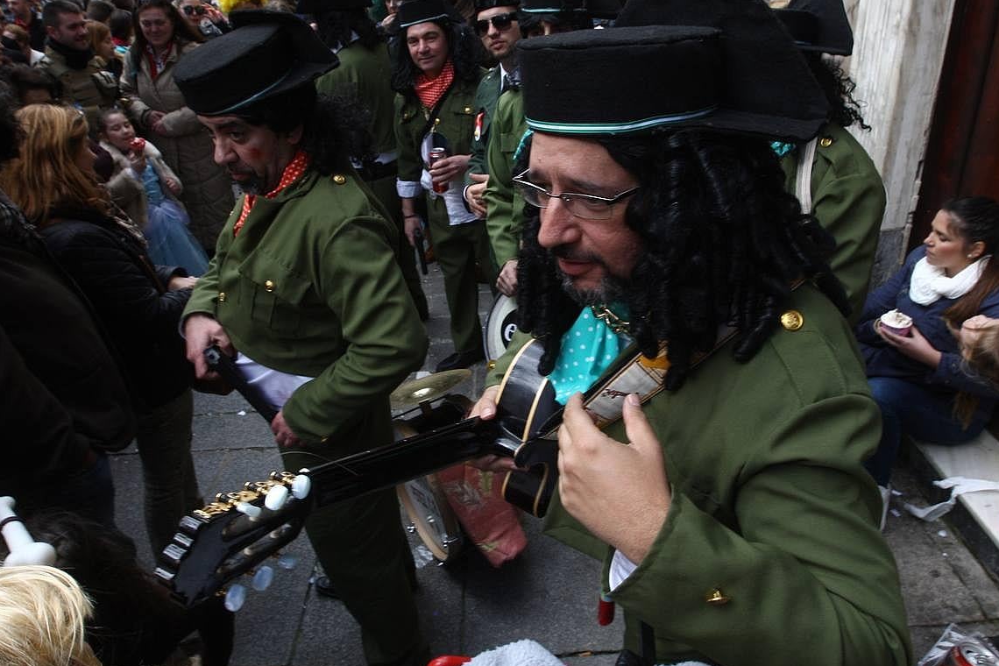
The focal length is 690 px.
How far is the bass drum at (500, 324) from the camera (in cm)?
331.8
